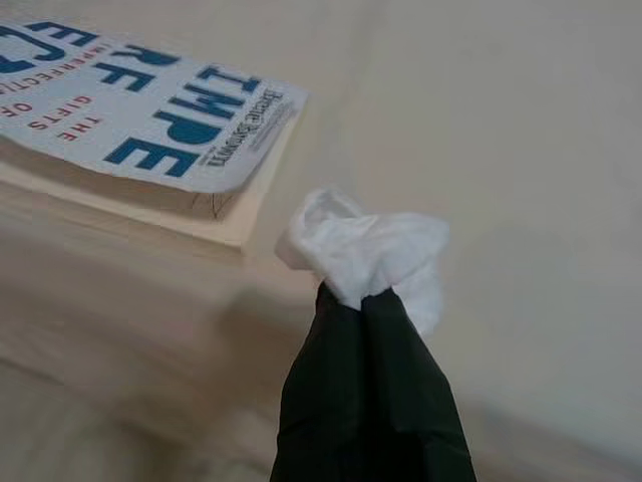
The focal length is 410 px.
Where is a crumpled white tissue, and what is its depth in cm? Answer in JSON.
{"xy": [367, 257], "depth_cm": 8.9}
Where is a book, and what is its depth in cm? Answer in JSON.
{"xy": [141, 119], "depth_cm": 22.1}
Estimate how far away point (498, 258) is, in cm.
23.5
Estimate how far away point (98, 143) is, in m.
0.201
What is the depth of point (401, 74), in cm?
32.9
